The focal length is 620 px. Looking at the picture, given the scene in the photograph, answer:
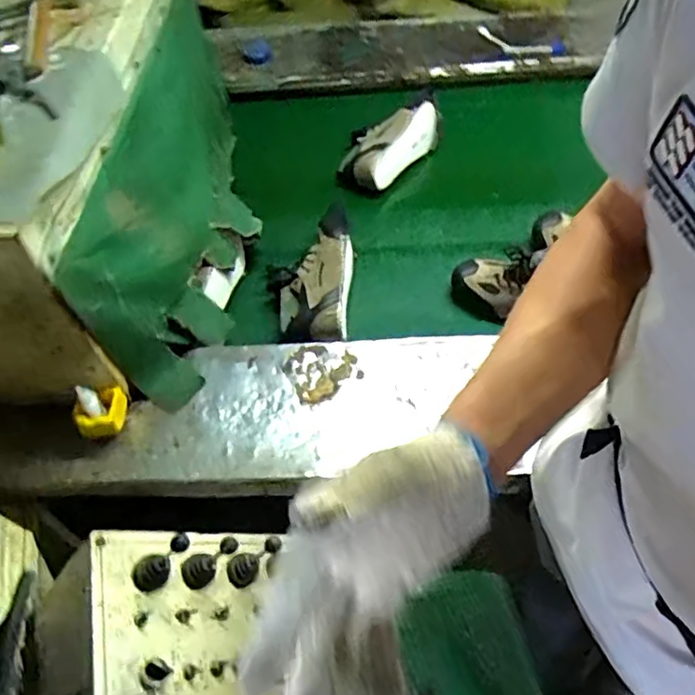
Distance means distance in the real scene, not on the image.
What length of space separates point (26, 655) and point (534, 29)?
155.4 centimetres

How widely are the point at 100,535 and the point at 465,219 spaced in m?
0.852

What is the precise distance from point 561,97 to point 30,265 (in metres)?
1.196

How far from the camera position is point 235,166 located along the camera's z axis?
4.243ft

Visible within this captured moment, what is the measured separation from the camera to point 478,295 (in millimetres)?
1011

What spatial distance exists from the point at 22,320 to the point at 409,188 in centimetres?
76.8

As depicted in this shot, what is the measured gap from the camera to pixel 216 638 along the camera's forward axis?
70.1 cm

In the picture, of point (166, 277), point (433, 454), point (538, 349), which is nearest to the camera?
point (433, 454)

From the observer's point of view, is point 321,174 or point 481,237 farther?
point 321,174

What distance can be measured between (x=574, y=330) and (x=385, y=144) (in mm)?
859

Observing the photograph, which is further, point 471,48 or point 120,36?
point 471,48

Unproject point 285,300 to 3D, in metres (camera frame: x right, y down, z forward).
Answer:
(-0.101, -0.077, 1.005)

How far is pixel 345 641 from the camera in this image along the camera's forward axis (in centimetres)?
31.6

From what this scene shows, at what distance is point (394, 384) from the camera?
0.909 meters

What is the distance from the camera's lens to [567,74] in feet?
4.618

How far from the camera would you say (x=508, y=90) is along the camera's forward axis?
1.360 meters

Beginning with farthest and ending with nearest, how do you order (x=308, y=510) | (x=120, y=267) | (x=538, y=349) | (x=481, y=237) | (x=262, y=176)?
(x=262, y=176) > (x=481, y=237) > (x=120, y=267) > (x=538, y=349) > (x=308, y=510)

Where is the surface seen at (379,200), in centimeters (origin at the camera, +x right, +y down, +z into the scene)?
(6.3, -28.6, 119.8)

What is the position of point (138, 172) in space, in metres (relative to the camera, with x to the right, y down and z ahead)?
(-0.324, -0.272, 0.959)

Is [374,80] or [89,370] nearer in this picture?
[89,370]

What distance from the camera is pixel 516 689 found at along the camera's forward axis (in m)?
0.408

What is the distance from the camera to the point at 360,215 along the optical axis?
1.166 m

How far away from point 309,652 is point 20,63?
906 millimetres
